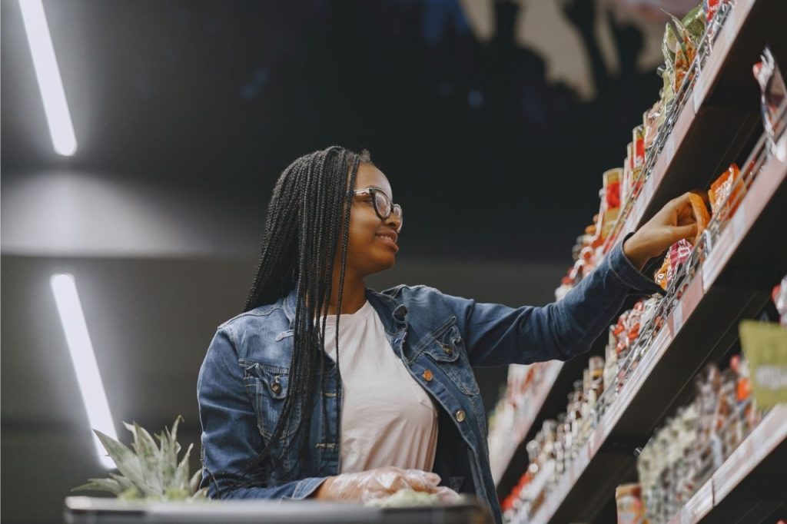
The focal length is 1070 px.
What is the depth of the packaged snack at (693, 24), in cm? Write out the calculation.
Edges: (696, 5), (696, 45)
Actual span ~ 9.1 cm
Span in the image = 45 - 5 = 40 px
Distance = focal length * actual span / span in the image = 1070 * 9.1 / 40 = 243.4 cm
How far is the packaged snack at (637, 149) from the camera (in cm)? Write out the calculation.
Edges: (637, 125), (639, 168)
Actual span ~ 11.2 cm
Span in the image = sqrt((639 - 637)**2 + (168 - 125)**2) = 43 px
Distance = focal length * actual span / span in the image = 1070 * 11.2 / 43 = 278.7 cm
